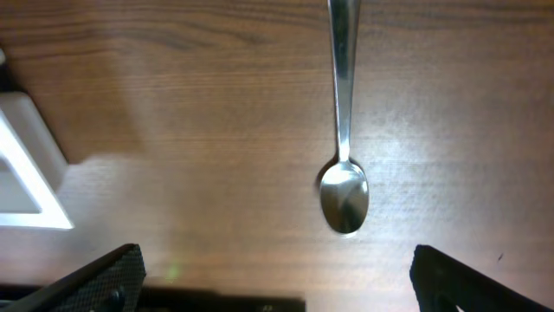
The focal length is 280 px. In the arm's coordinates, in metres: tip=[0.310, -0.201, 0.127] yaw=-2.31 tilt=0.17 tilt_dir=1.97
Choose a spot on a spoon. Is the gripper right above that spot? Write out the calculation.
Spoon: pixel (343, 186)
Spot straight below the gripper: (288, 102)
Gap right in the image ~ 0.047 m
Gap up in the image ~ -0.069 m
Image right, in the arm's axes = (cos(yaw), sin(yaw)) = (cos(-2.31), sin(-2.31)) = (-0.674, -0.739)
Image up, in the arm's axes = (-sin(yaw), cos(yaw)) = (0.739, -0.674)
Move = gap right * image right + gap up * image up = 0.047 * (-0.674, -0.739) + (-0.069) * (0.739, -0.674) = (-0.083, 0.012) m
Goal = tip + move = (0.310, -0.201) + (-0.083, 0.012) = (0.227, -0.189) m
Length of the move = sqrt((-0.083)**2 + 0.012**2) = 0.084 m
Lined up (within 0.02 m)? 0.084 >= 0.02, so no
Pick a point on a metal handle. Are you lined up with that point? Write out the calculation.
Metal handle: pixel (349, 26)
Spot straight below the gripper: (288, 102)
Gap right in the image ~ 0.036 m
Gap up in the image ~ 0.054 m
Image right, in the arm's axes = (cos(yaw), sin(yaw)) = (cos(-2.31), sin(-2.31)) = (-0.674, -0.739)
Image up, in the arm's axes = (-sin(yaw), cos(yaw)) = (0.739, -0.674)
Move = gap right * image right + gap up * image up = 0.036 * (-0.674, -0.739) + 0.054 * (0.739, -0.674) = (0.016, -0.063) m
Goal = tip + move = (0.310, -0.201) + (0.016, -0.063) = (0.326, -0.264) m
Length of the move = sqrt(0.016**2 + (-0.063)**2) = 0.065 m
Lined up (within 0.02 m)? 0.065 >= 0.02, so no
